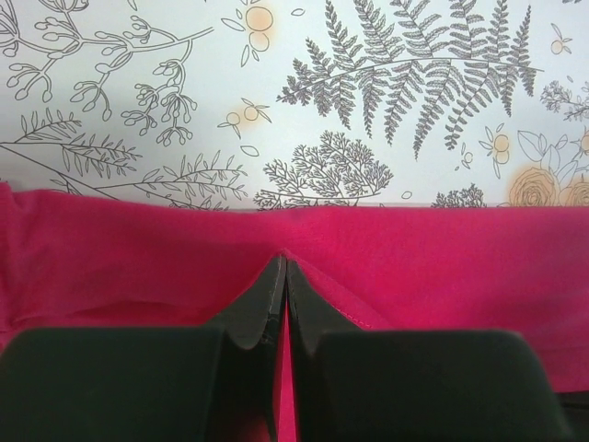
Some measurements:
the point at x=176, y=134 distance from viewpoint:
165 millimeters
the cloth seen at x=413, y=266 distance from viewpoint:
198 millimeters
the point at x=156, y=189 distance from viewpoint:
166 millimeters
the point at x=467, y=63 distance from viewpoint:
198 millimeters
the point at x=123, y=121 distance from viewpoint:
158 millimeters
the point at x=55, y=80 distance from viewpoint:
149 millimeters
